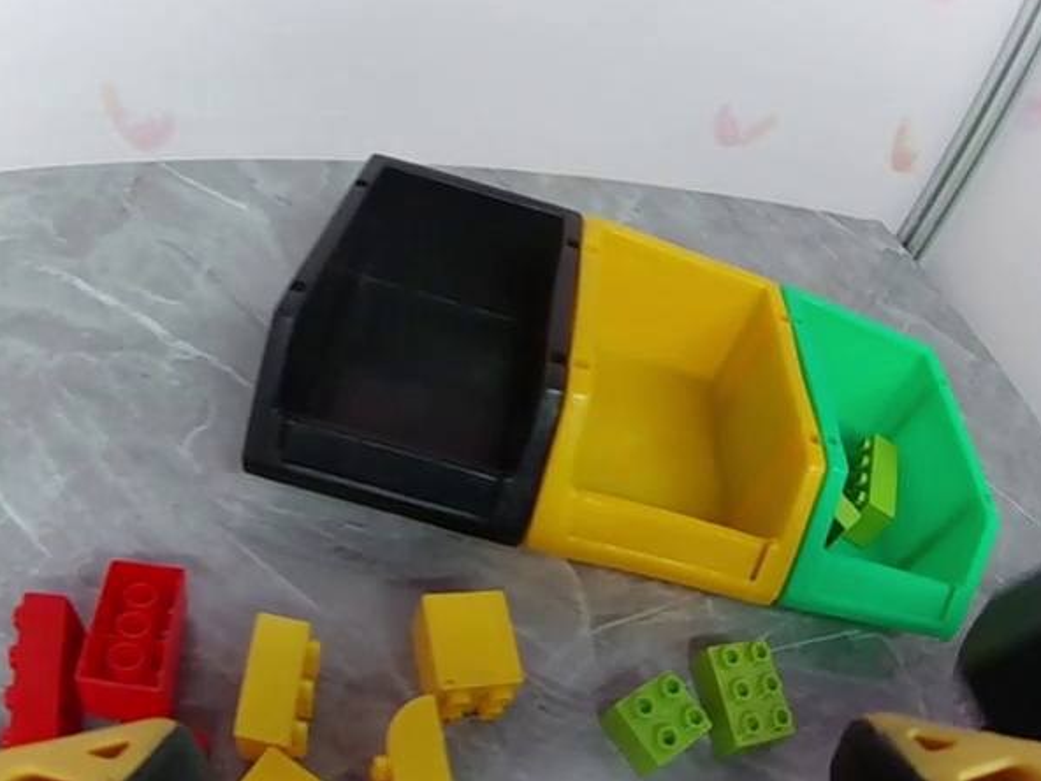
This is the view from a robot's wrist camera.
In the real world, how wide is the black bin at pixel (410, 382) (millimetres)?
118 mm
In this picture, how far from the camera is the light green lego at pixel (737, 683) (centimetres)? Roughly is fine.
29 cm
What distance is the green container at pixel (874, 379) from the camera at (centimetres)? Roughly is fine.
43 cm
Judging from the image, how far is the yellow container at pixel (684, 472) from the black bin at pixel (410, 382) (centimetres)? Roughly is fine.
15 cm
